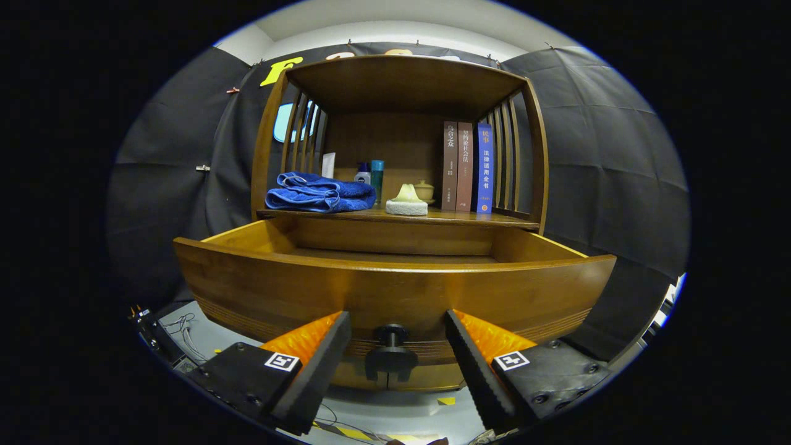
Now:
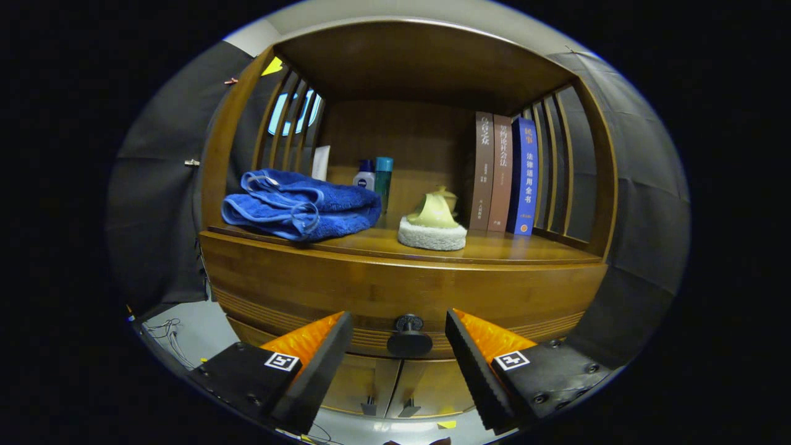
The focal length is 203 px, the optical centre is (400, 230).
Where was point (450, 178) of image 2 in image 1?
[429, 173]
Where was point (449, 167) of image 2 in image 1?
[428, 165]
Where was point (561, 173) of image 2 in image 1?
[512, 163]
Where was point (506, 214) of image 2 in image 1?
[470, 197]
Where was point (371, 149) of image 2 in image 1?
[366, 153]
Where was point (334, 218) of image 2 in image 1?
[346, 200]
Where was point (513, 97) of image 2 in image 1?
[478, 104]
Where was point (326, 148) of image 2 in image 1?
[332, 154]
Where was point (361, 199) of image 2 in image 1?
[362, 189]
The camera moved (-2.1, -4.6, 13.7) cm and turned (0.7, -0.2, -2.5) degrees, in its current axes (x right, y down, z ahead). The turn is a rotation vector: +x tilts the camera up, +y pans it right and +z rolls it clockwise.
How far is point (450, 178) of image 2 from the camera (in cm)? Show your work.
Match in image 1: (429, 173)
Lens distortion: too large to triangulate
Depth by eye ≈ 48.8 cm
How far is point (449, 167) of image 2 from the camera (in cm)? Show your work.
Match in image 1: (428, 165)
Lens distortion: too large to triangulate
Depth by eye ≈ 48.3 cm
